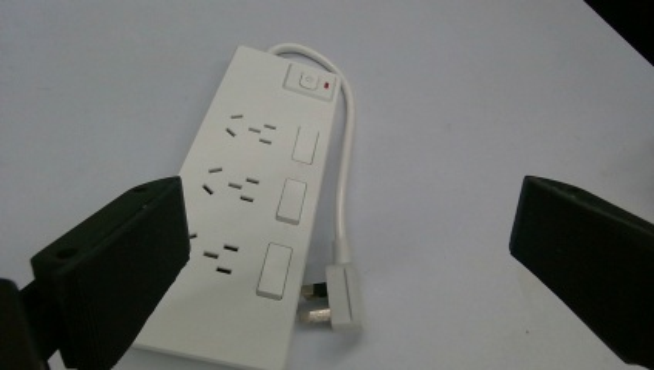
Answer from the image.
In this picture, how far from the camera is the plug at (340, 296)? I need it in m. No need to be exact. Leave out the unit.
0.18

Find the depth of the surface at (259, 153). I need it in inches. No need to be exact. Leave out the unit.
9

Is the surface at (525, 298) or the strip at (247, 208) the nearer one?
strip at (247, 208)

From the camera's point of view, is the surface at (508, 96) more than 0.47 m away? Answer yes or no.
No.

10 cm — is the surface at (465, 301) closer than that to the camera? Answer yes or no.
No.

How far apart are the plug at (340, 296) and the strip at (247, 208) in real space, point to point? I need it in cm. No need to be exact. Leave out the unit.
7

